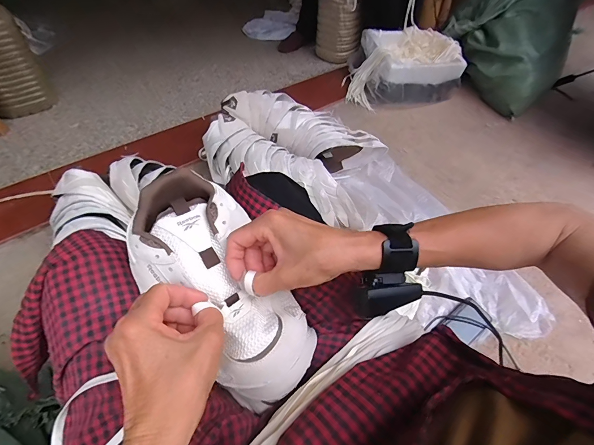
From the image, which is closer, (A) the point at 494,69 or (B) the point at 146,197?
(B) the point at 146,197

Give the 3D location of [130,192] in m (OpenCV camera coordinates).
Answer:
(-0.399, -0.072, 0.784)

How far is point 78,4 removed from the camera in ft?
6.939

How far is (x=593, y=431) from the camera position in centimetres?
17.6

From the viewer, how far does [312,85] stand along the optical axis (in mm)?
1221

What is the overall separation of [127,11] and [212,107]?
1.624 m

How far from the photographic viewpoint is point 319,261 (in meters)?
0.295

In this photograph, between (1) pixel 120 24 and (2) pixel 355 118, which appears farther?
(1) pixel 120 24

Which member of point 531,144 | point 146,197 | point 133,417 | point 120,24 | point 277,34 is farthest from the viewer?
point 120,24

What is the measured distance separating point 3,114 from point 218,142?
821mm

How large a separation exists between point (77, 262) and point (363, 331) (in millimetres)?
313

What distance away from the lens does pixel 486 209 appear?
32.6 cm

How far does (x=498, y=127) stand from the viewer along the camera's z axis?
4.076ft

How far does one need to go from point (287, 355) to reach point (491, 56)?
1.390 m

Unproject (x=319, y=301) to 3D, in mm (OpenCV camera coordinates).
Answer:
(27, 92, 384)

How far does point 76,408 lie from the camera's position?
0.310m

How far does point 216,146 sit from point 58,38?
4.566 ft

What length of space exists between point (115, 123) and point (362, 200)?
870 millimetres

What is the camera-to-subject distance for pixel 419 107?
1.241m

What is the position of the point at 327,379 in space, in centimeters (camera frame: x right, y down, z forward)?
(3.1, 15.7, 33.1)

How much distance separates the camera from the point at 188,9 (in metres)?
2.161

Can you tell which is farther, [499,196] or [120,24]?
[120,24]

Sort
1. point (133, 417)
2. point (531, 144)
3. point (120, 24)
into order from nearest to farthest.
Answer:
1. point (133, 417)
2. point (531, 144)
3. point (120, 24)
